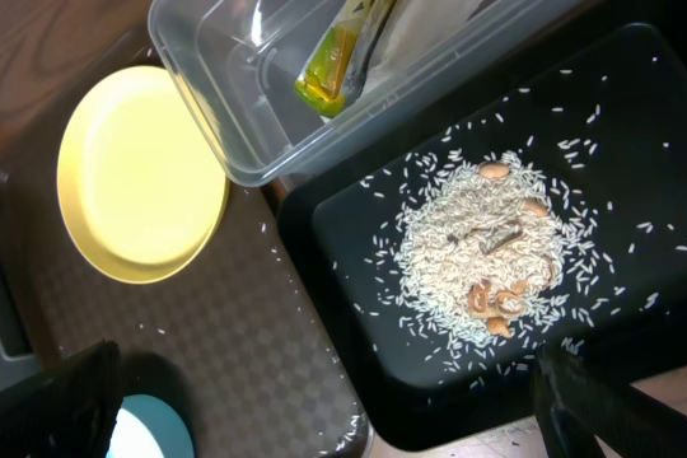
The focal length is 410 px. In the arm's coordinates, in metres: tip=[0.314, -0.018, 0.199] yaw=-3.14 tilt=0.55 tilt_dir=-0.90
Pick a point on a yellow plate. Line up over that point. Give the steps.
Yellow plate: pixel (143, 182)
Going straight down, the gripper lands at: (426, 277)
Gap right in the picture ≈ -0.250 m
Gap up in the picture ≈ 0.072 m
Picture right, in the arm's axes = (cos(yaw), sin(yaw)) = (cos(-3.14), sin(-3.14)) = (-1.000, -0.002)
Picture up, in the arm's axes = (-sin(yaw), cos(yaw)) = (0.002, -1.000)
Move = gap right * picture right + gap up * picture up = -0.250 * (-1.000, -0.002) + 0.072 * (0.002, -1.000) = (0.250, -0.071) m
Goal = tip + move = (0.314, -0.018) + (0.250, -0.071) = (0.564, -0.089) m
Distance to move = sqrt(0.250^2 + (-0.071)^2) = 0.260 m
Lined up already (within 0.02 m)? 0.260 >= 0.02, so no
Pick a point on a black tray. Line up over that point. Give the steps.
Black tray: pixel (425, 412)
Going straight down, the gripper lands at: (426, 277)
Gap right in the picture ≈ 0.001 m
Gap up in the picture ≈ -0.094 m
Picture right, in the arm's axes = (cos(yaw), sin(yaw)) = (cos(-3.14), sin(-3.14)) = (-1.000, -0.002)
Picture up, in the arm's axes = (-sin(yaw), cos(yaw)) = (0.002, -1.000)
Move = gap right * picture right + gap up * picture up = 0.001 * (-1.000, -0.002) + (-0.094) * (0.002, -1.000) = (-0.001, 0.094) m
Goal = tip + move = (0.314, -0.018) + (-0.001, 0.094) = (0.313, 0.076) m
Distance to move = sqrt((-0.001)^2 + 0.094^2) = 0.094 m
Lined up already (within 0.02 m)? 0.094 >= 0.02, so no
